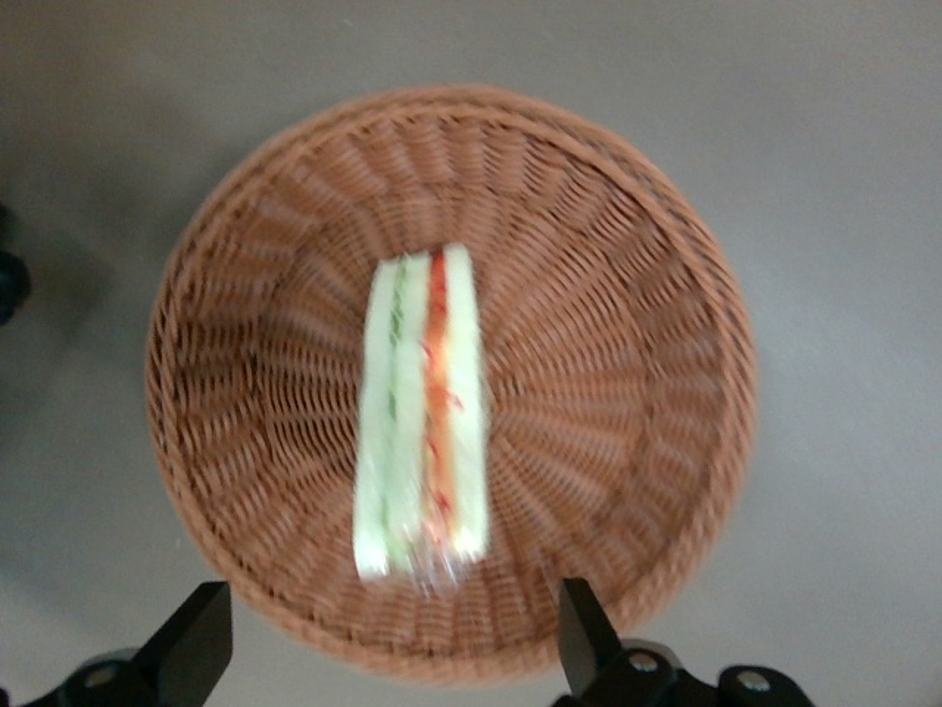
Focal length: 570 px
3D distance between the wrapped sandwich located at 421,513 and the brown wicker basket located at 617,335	15 cm
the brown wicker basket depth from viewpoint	31 cm
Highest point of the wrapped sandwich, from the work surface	13 cm
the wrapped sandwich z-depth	21 cm
